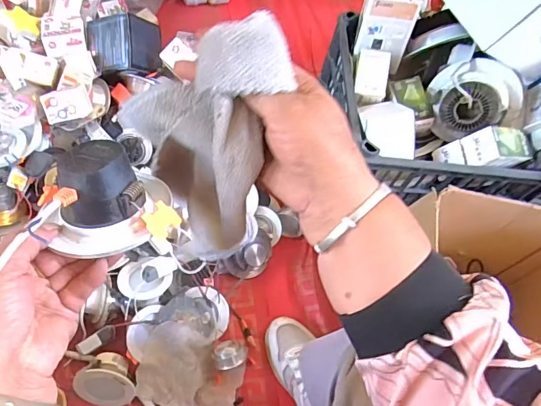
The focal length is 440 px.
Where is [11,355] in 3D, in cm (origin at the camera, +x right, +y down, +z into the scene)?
(-14.7, 8.7, 22.9)

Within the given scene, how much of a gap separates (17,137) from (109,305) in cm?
34.7

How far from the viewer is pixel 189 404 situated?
0.71 meters

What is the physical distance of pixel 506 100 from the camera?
2.497 feet

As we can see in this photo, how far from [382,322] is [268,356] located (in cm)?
51.7

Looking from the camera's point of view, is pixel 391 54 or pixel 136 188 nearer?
pixel 136 188

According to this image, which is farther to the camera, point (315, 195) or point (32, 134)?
point (32, 134)

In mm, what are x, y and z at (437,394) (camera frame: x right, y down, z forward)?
(97, 114, 274)

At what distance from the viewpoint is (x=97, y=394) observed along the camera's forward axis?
2.222 ft

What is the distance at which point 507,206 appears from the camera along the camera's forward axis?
754 millimetres

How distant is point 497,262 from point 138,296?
66.2 centimetres

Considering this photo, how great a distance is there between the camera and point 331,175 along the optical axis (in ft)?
0.94

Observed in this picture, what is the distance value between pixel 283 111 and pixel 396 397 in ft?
0.62

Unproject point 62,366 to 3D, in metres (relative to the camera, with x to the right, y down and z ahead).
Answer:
(-0.366, 0.289, 0.720)

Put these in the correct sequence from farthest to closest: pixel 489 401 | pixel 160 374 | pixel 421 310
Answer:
pixel 160 374
pixel 421 310
pixel 489 401

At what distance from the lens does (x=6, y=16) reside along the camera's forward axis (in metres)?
0.87

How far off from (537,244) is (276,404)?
52.0cm

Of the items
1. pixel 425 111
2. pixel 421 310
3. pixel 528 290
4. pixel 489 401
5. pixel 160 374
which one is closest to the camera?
pixel 489 401

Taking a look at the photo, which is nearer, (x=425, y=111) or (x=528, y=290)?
(x=425, y=111)

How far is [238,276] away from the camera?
32.99 inches

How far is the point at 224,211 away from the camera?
0.32 meters

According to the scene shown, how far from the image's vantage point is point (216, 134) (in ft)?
0.95

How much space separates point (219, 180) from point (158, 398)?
543 mm
